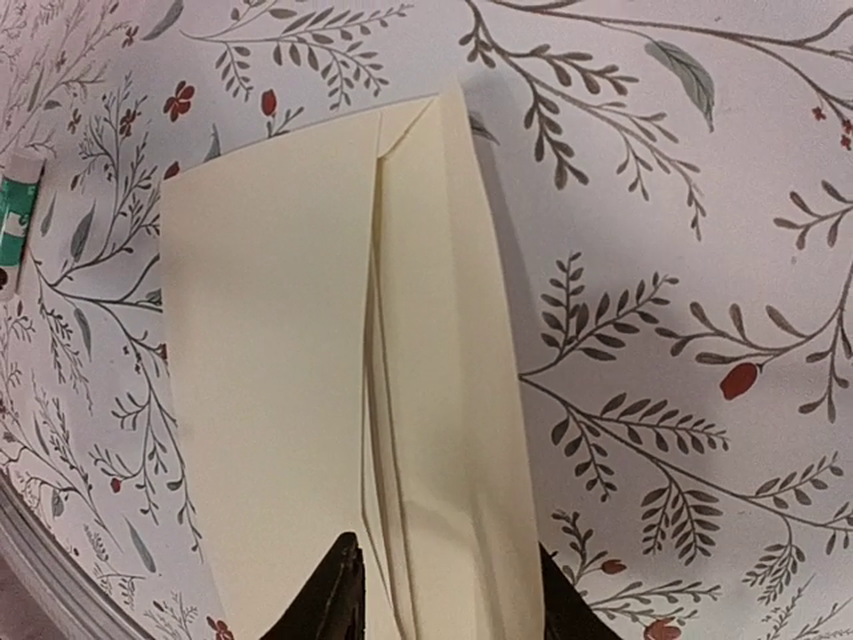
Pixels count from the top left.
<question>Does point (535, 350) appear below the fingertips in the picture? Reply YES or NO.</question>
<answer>NO.</answer>
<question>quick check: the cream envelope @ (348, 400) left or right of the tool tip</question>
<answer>Left.</answer>
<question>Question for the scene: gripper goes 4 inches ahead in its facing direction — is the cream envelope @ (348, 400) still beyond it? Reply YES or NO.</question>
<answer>NO.</answer>
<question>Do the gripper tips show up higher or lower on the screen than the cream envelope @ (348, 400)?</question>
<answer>Lower.</answer>
